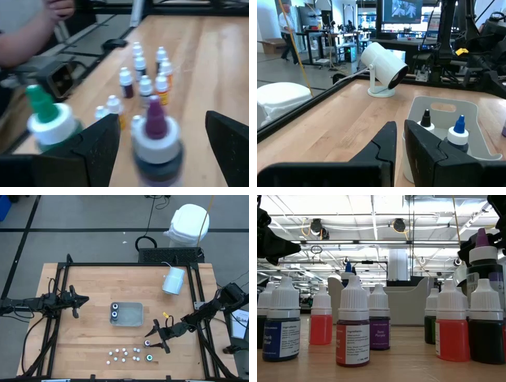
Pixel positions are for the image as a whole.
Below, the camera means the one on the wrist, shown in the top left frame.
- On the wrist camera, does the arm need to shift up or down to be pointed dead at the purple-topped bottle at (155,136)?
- Down.
